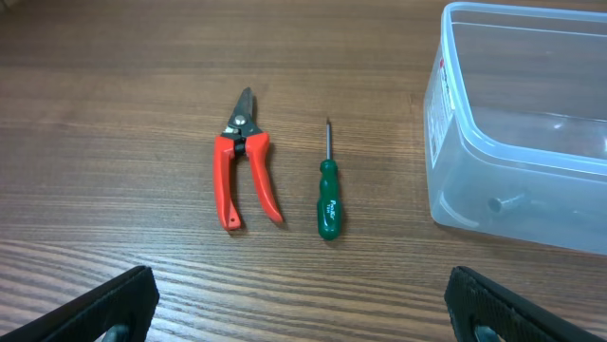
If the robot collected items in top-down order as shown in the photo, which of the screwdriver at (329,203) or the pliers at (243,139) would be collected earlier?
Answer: the pliers
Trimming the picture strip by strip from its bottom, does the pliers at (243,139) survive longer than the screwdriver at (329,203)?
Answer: yes
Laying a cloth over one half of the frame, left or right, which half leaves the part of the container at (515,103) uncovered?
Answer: left
